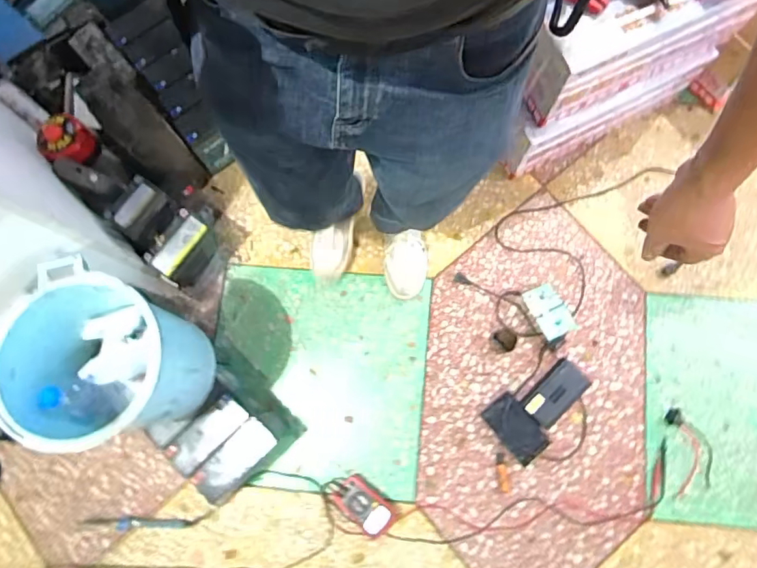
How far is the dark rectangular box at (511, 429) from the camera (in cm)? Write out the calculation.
Opposite edges: (492, 402), (539, 454)
Physical size ≈ 16.1 cm
Size in pixels = √((539 − 492)² + (454 − 402)²) = 70 px
Focal length ≈ 510 px
Distance = focal length × physical size / size in pixels = 510 × 16.1 / 70 = 117.3 cm
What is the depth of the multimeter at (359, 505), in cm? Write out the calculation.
Opposite edges: (339, 482), (387, 529)
Physical size ≈ 14.8 cm
Size in pixels = √((387 − 339)² + (529 − 482)²) = 67 px
Distance = focal length × physical size / size in pixels = 510 × 14.8 / 67 = 112.7 cm
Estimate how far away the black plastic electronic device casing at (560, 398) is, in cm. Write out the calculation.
Opposite edges: (579, 368), (531, 417)
Physical size ≈ 15.6 cm
Size in pixels = √((579 − 531)² + (417 − 368)²) = 69 px
Distance = focal length × physical size / size in pixels = 510 × 15.6 / 69 = 115.3 cm
